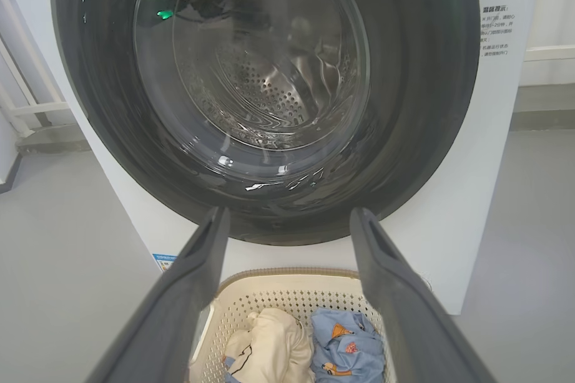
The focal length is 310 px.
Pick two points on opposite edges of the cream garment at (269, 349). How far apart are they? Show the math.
True span: about 14.6 cm
Endpoints: (225, 349), (312, 349)
Apparent span = 312 - 225 = 87 px
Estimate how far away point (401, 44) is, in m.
0.289
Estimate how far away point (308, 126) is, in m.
0.431
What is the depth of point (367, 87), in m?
0.336
